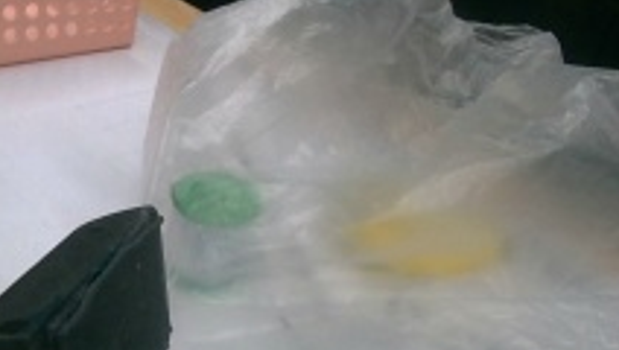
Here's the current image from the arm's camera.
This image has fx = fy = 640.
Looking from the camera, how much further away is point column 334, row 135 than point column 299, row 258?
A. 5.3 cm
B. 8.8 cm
B.
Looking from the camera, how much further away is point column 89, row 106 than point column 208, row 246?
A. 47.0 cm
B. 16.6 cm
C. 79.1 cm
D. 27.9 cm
B.
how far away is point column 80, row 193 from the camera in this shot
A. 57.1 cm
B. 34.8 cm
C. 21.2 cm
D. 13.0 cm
B.
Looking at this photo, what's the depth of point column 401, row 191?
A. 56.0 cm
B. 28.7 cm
B.
